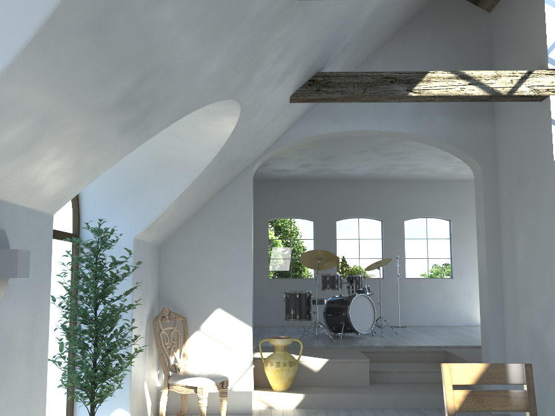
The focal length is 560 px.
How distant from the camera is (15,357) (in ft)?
8.92

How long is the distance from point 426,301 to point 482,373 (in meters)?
8.59

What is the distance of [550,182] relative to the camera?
5.14m

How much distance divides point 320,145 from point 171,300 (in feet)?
11.7

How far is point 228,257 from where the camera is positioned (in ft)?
20.4

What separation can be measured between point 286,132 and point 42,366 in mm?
4028

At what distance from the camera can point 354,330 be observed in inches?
348

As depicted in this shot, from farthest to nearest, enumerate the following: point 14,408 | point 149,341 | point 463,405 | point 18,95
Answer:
point 149,341 → point 463,405 → point 14,408 → point 18,95

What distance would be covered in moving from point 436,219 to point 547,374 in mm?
6579

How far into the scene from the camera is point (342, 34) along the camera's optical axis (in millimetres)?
4780

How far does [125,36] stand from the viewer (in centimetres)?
228

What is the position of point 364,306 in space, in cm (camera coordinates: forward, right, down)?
(906, 139, 158)

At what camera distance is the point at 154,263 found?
590 centimetres

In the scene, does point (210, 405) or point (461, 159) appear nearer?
point (210, 405)

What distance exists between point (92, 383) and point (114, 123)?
2.35 m

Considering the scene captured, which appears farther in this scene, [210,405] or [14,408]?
[210,405]

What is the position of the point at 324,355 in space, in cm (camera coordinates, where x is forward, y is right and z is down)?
(711, 59, 187)

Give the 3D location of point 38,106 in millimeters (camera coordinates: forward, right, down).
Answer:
(2210, -939, -399)

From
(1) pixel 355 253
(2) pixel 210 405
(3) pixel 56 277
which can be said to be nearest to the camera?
(3) pixel 56 277

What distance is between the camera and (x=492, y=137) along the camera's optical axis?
6.41 metres

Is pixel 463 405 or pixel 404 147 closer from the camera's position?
pixel 463 405

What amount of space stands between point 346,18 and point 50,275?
294cm

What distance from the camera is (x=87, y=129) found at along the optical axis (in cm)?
268
